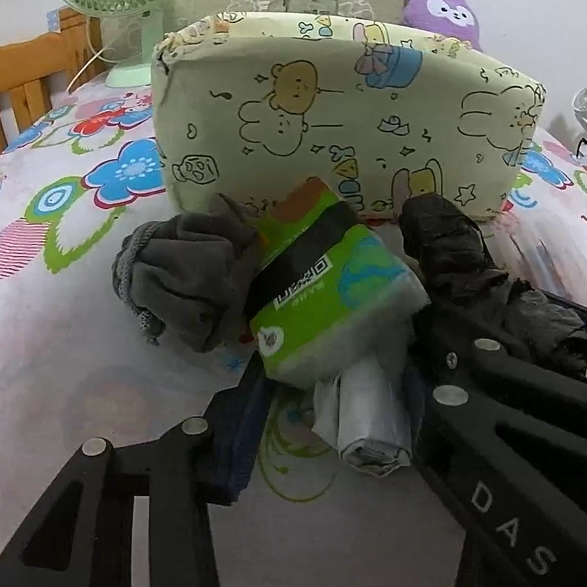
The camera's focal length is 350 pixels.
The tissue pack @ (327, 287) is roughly 0.051 metres across.
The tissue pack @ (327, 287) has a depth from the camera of 0.107 metres.
